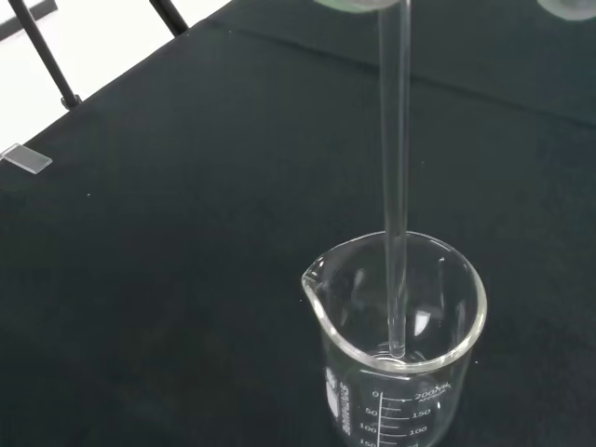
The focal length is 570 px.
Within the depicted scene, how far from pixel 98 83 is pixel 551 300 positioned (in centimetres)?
175.0

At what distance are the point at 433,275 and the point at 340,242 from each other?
0.427 feet

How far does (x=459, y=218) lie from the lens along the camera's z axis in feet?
1.25

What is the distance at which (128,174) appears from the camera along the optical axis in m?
0.43

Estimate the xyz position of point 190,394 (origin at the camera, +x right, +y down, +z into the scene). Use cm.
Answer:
(-5.9, 9.2, 30.7)

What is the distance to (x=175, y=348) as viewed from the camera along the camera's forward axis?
327 millimetres

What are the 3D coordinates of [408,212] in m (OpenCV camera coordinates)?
(0.073, -0.008, 0.387)

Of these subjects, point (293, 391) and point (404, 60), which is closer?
point (293, 391)

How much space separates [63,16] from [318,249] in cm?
214.6

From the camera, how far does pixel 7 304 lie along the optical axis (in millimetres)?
358

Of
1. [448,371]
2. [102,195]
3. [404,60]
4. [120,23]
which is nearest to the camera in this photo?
[448,371]

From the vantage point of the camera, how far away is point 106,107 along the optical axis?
49.9 cm

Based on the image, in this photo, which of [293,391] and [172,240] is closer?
[293,391]

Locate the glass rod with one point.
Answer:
(396, 186)

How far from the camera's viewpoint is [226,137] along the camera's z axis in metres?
0.46

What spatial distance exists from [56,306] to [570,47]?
471mm

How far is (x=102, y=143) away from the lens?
0.46 m

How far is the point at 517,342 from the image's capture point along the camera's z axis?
31.4 centimetres
